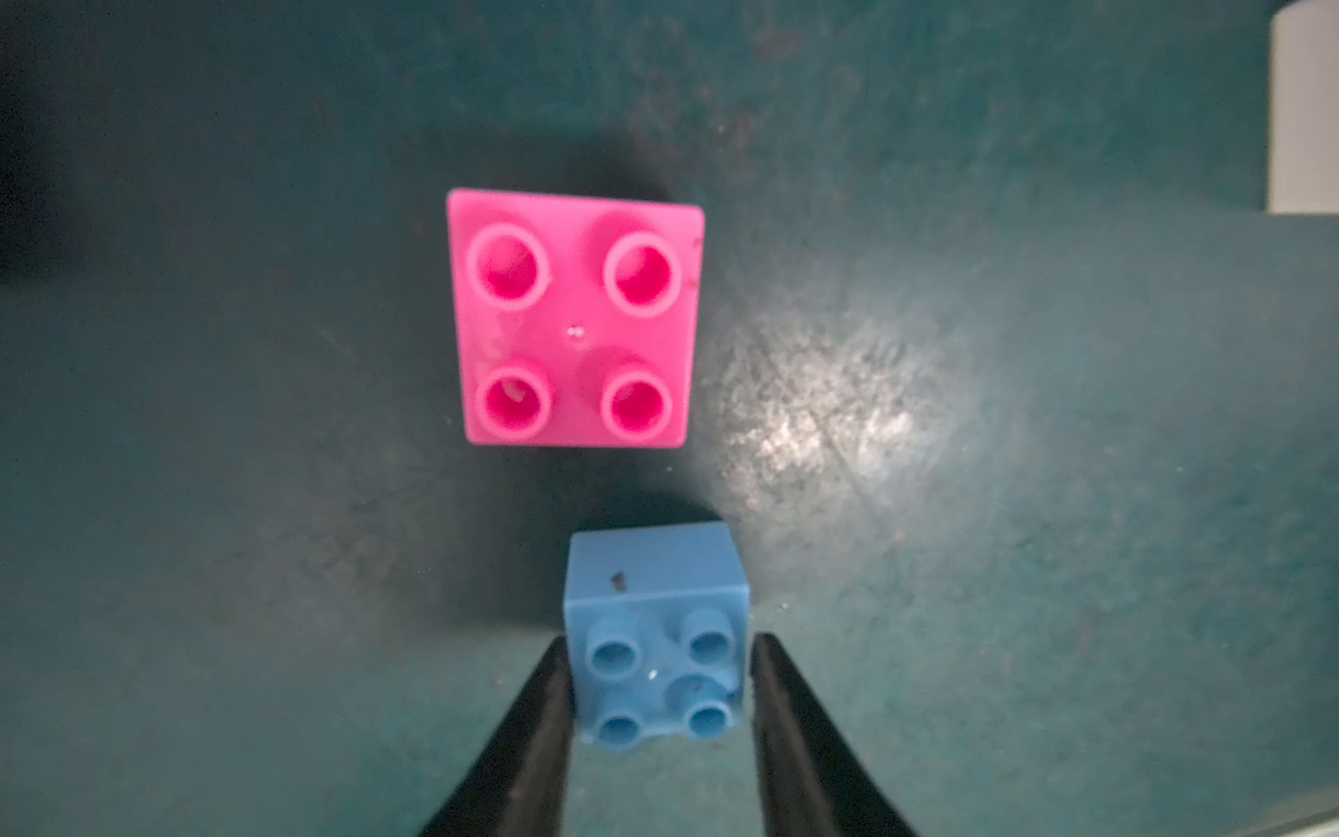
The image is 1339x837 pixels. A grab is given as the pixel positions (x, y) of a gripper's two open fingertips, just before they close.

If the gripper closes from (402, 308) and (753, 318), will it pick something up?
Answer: Yes

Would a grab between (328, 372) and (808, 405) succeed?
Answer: Yes

